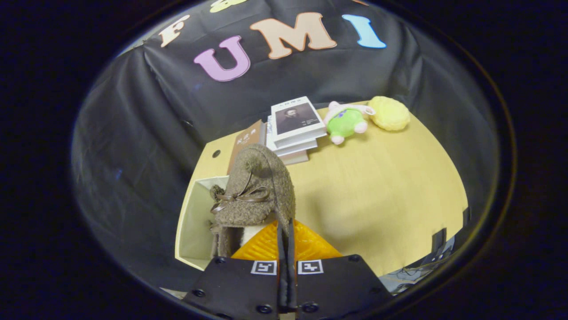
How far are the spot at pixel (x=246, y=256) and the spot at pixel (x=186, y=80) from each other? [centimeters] 101.8cm.
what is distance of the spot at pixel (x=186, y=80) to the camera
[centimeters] 57.2cm.
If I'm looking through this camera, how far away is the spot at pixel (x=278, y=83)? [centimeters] 67.4cm.
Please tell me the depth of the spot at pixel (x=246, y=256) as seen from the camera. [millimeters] 80mm.
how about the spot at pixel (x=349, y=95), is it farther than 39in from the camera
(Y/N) N.
